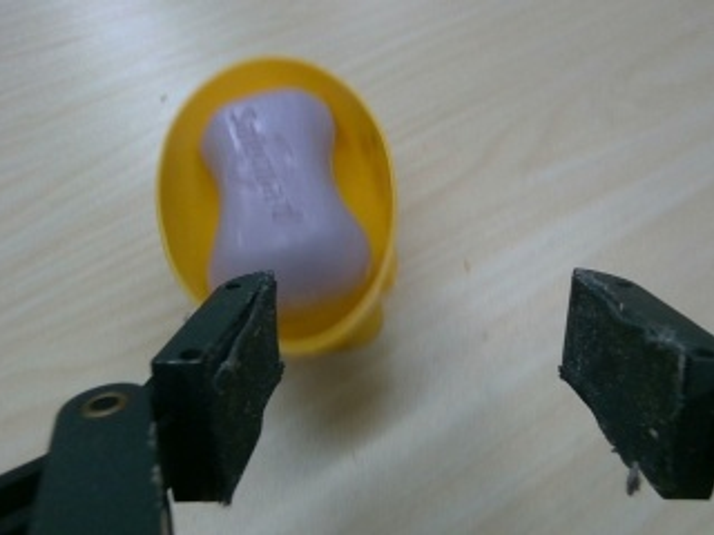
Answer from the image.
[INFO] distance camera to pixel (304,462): 6 inches
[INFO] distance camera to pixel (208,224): 7 inches
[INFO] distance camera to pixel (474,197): 9 inches
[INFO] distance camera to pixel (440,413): 7 inches
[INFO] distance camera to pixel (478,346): 7 inches
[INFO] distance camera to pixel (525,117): 10 inches
